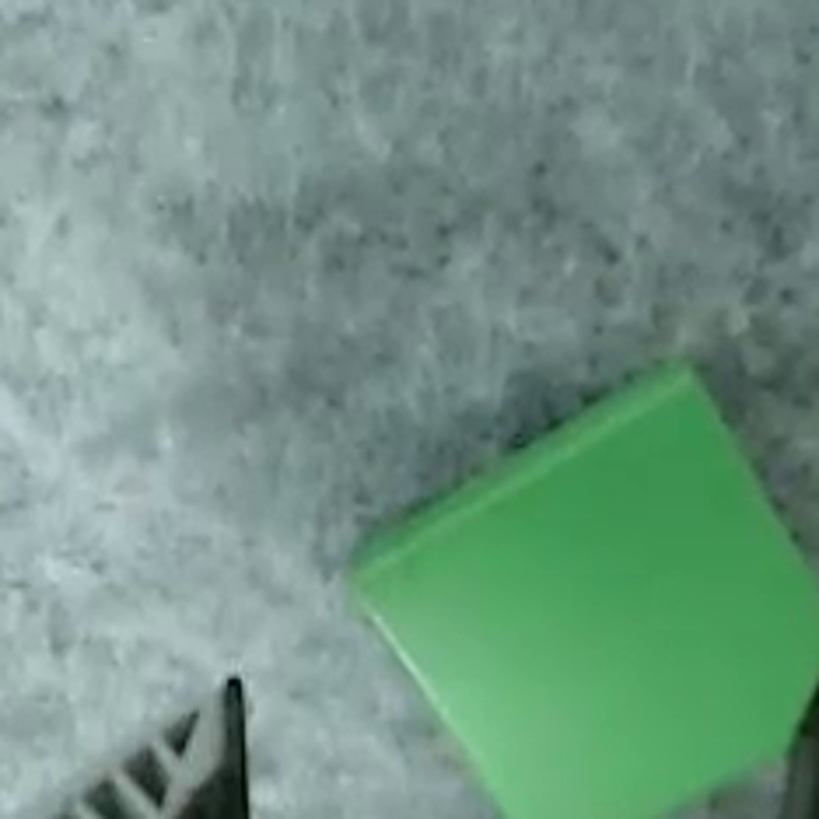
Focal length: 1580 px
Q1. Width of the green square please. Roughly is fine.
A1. 3 centimeters

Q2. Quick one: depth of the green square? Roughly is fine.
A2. 14 centimeters

